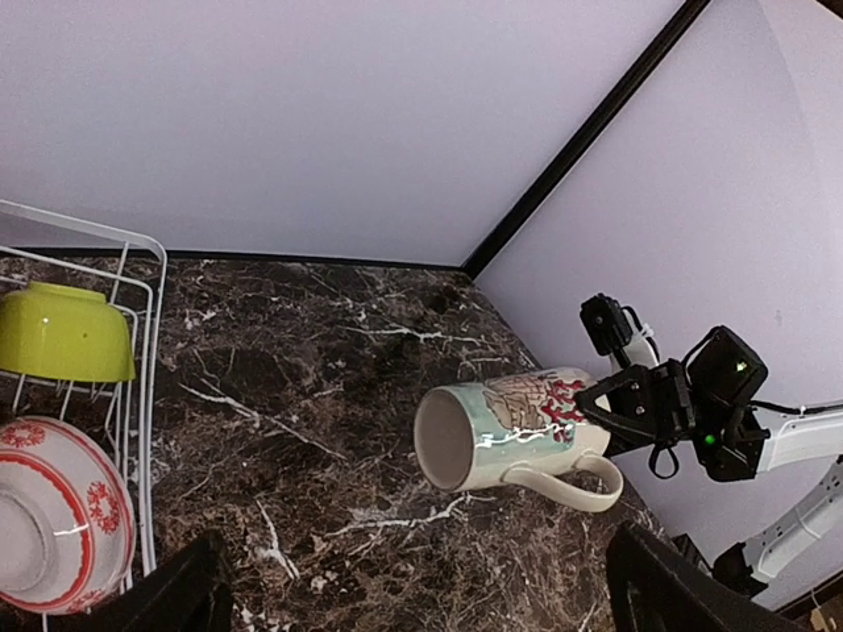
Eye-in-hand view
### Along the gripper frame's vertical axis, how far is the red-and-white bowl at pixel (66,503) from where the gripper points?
Down: 5.5 centimetres

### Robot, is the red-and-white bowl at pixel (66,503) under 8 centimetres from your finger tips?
No

